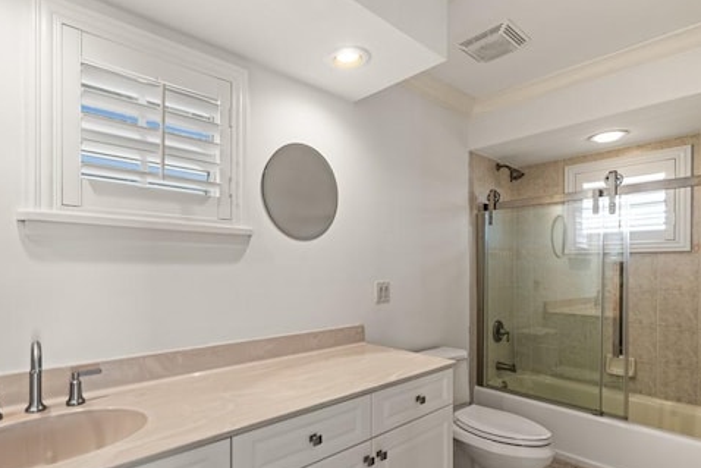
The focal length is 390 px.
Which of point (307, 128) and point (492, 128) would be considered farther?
point (492, 128)

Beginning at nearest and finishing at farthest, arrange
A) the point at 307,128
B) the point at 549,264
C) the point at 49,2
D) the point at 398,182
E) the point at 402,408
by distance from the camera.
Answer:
the point at 49,2 → the point at 402,408 → the point at 307,128 → the point at 398,182 → the point at 549,264

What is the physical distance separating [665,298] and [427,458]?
2.35 meters

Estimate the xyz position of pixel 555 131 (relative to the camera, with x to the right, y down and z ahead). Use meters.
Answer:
(1.31, -0.66, 2.72)

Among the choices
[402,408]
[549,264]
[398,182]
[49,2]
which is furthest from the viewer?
[549,264]

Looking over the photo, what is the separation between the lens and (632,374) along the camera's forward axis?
9.94 feet

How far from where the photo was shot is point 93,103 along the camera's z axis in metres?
1.25

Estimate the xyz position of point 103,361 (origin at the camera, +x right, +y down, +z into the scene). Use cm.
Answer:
(-84, 43, 123)

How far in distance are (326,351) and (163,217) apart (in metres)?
1.01

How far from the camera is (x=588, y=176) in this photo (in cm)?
331

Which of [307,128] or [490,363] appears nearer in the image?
[307,128]

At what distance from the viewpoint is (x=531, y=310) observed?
9.73 ft

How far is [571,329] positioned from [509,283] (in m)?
0.48

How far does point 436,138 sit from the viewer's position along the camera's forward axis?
2.78 metres

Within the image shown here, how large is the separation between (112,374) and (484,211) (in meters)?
2.71

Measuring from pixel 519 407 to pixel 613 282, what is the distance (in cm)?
105

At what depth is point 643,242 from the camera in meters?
3.08

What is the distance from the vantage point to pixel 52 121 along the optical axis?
3.81ft

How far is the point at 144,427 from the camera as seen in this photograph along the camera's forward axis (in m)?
0.99

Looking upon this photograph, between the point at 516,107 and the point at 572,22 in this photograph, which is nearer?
the point at 572,22

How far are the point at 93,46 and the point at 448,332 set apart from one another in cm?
255

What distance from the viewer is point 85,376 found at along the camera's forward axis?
1164 mm

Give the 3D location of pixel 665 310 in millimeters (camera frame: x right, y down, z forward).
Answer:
(2186, 544, 2975)
